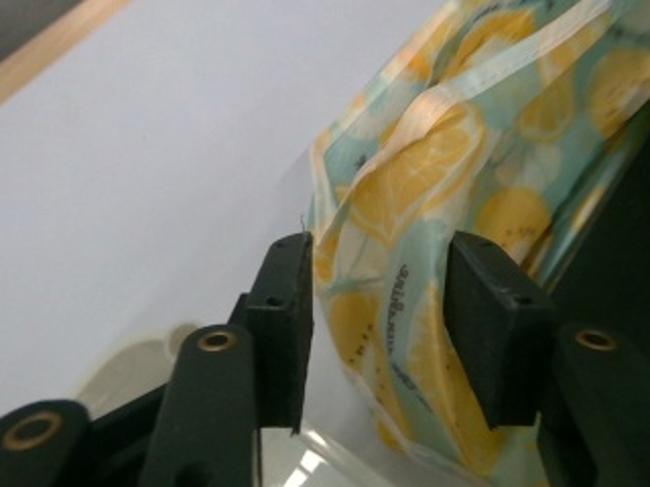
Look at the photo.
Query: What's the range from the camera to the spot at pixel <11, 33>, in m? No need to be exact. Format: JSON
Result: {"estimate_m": 1.38}
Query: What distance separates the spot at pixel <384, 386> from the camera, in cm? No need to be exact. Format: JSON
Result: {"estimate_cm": 11}
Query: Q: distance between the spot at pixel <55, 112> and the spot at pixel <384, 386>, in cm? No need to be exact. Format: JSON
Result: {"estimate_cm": 28}
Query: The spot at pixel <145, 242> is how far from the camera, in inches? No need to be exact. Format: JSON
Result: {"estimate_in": 9}
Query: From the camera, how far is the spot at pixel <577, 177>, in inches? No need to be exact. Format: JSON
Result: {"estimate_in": 6}
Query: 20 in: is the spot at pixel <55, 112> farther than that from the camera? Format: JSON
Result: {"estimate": false}
